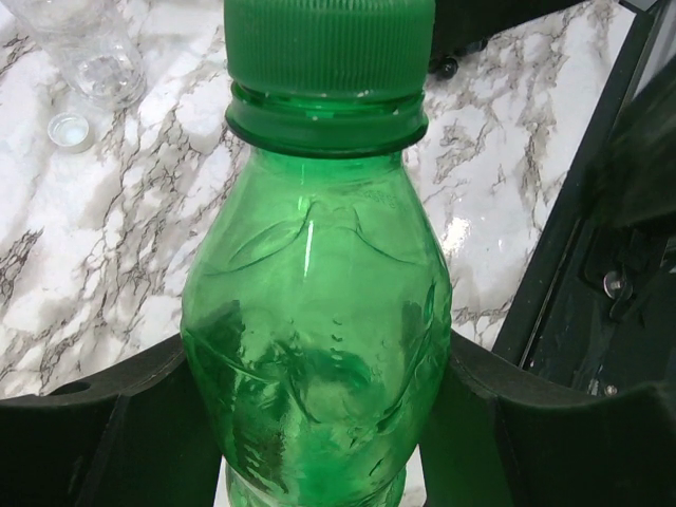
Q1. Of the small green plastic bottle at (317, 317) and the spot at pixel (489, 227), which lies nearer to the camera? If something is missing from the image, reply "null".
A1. Comparing how far the small green plastic bottle at (317, 317) and the spot at pixel (489, 227) are from the camera, the nearer is the small green plastic bottle at (317, 317).

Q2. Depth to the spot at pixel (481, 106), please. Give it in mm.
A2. From the viewpoint of this photo, the spot at pixel (481, 106) is 422 mm away.

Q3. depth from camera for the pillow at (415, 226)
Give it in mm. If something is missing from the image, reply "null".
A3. null

